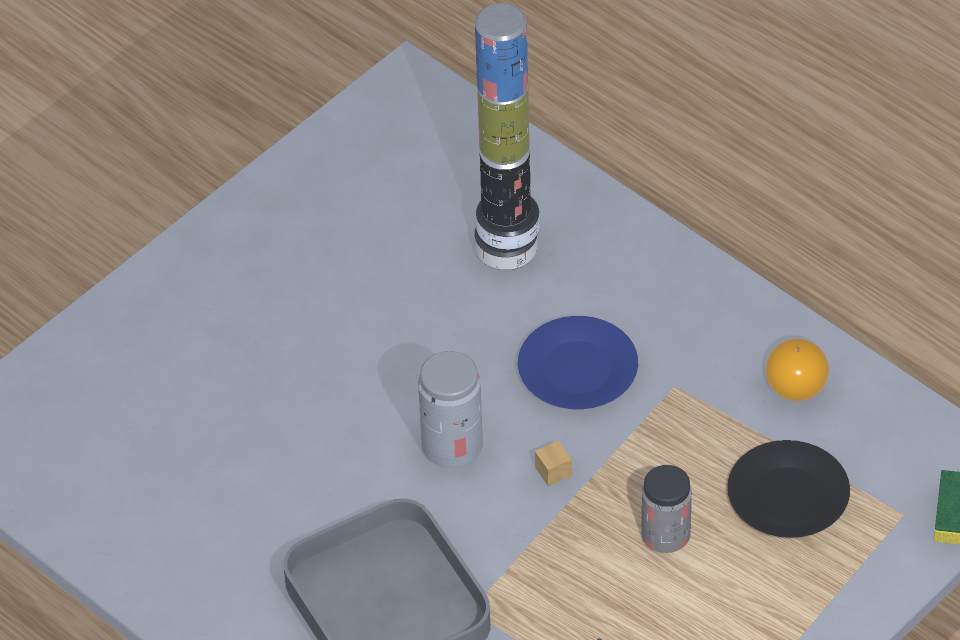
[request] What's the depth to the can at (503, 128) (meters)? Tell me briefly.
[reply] 5.17 m from the camera.
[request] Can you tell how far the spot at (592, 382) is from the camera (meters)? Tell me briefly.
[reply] Depth: 5.23 m.
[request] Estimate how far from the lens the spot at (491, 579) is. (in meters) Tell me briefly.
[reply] Looks like 5.04 m.
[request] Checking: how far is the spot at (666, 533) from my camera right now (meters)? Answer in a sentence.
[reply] That's 5.02 m.
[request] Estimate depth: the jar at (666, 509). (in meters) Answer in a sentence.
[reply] That's 4.98 m.
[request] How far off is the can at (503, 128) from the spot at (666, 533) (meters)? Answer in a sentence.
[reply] It's about 0.58 m.
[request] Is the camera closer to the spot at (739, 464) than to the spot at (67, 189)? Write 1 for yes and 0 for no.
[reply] 1
